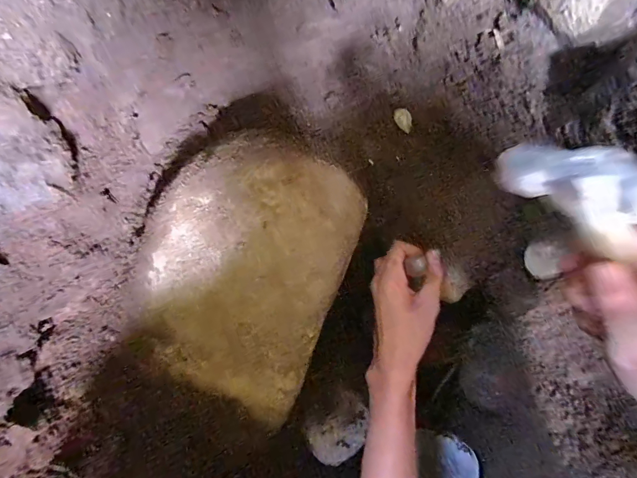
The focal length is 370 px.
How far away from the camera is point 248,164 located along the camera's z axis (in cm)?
34.9

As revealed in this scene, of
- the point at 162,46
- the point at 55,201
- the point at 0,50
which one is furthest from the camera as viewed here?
the point at 162,46

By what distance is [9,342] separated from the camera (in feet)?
1.049

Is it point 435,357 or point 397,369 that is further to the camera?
point 435,357

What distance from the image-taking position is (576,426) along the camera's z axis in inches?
19.98

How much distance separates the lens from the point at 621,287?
0.209m

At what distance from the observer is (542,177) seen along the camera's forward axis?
19.0 cm

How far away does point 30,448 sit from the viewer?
0.367 meters

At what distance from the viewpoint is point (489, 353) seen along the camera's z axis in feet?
1.767

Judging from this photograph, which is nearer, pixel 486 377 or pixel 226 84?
pixel 226 84

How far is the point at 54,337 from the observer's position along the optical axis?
418mm

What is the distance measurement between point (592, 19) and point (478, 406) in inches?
19.30

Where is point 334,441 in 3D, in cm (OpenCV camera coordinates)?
(2.0, 25.1, 46.3)

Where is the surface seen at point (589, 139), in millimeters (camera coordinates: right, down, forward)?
(257, -94, 353)

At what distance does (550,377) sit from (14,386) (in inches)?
24.45

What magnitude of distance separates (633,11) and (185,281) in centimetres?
44.0

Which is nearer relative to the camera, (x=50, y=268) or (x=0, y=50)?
(x=0, y=50)

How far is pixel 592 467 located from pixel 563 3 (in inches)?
22.20

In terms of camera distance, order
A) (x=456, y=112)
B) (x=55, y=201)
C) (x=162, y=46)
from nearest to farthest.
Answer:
1. (x=55, y=201)
2. (x=162, y=46)
3. (x=456, y=112)

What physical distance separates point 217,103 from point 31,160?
0.195 metres

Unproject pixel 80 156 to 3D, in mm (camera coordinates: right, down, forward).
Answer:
(-215, -75, 337)

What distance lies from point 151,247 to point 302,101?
0.238 m

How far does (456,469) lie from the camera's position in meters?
0.516
